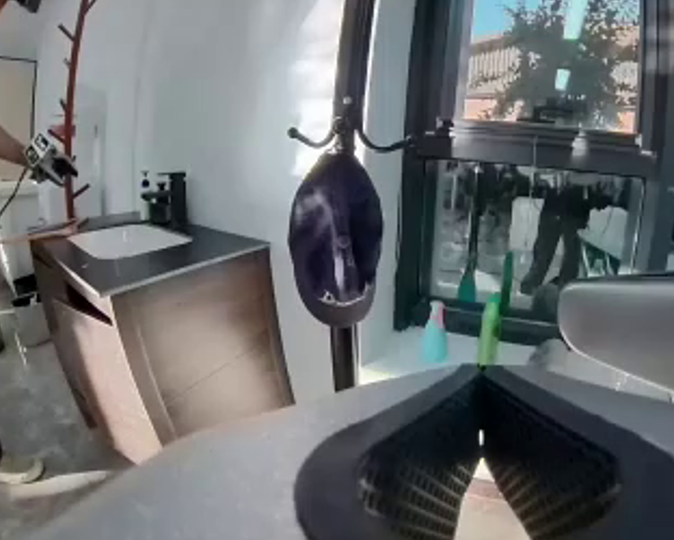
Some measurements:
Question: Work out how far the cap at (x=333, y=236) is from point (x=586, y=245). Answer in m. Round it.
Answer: Approximately 0.87 m.

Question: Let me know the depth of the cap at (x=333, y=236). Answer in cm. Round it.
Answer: Approximately 40 cm.

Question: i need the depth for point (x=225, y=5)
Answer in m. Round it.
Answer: Roughly 0.90 m.

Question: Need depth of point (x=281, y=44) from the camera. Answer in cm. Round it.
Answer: Maybe 80 cm.

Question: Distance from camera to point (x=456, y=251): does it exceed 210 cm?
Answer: no

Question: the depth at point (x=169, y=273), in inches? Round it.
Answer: Approximately 30 in.

